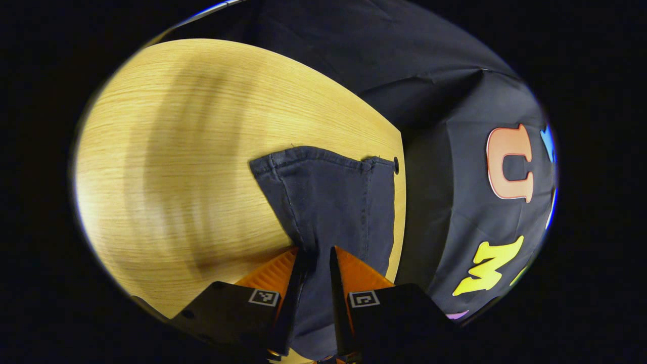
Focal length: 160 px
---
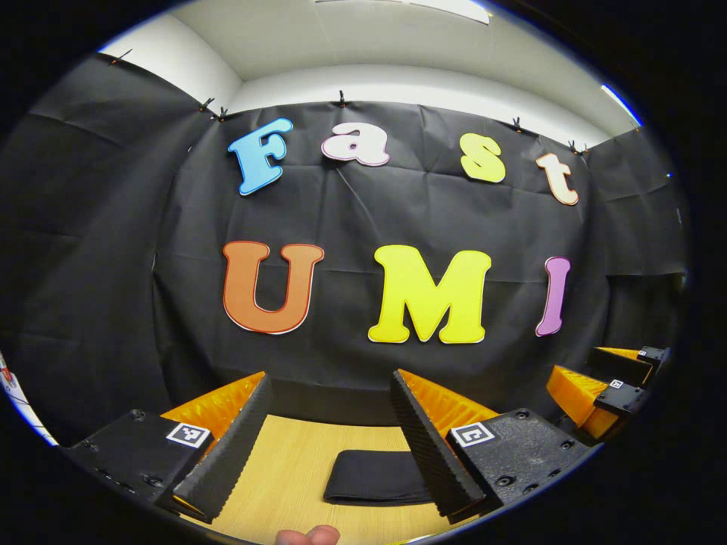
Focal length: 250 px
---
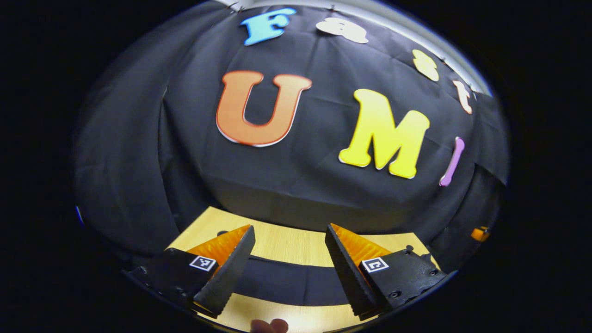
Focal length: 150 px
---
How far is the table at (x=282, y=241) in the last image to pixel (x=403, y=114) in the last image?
68.3 centimeters
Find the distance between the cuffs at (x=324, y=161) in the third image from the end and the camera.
16.7 centimeters
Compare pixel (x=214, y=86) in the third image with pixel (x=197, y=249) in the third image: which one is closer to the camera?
pixel (x=197, y=249) in the third image
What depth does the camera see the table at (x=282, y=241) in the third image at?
47.5 centimeters
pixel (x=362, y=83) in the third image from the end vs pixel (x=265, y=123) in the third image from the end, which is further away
pixel (x=362, y=83) in the third image from the end
